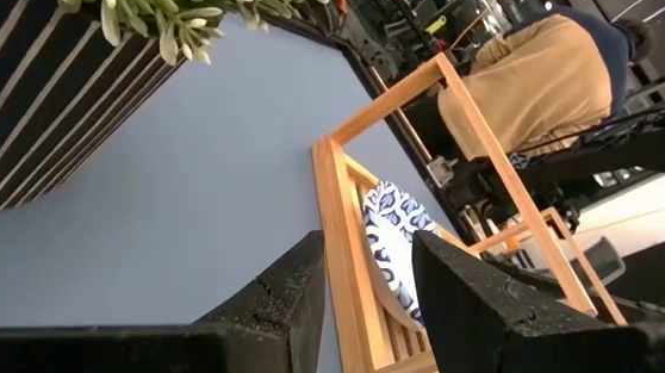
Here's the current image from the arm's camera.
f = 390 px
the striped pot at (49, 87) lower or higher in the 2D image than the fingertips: Higher.
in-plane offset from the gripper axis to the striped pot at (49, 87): Left: 3.7 inches, up: 1.7 inches.
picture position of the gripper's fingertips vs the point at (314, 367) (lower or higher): Higher.
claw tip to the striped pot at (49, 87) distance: 4.1 inches.
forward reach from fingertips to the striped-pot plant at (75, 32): 0.3 inches.
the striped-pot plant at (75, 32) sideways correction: Left: 3.0 inches.
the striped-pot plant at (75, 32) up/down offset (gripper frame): Up: 2.3 inches.
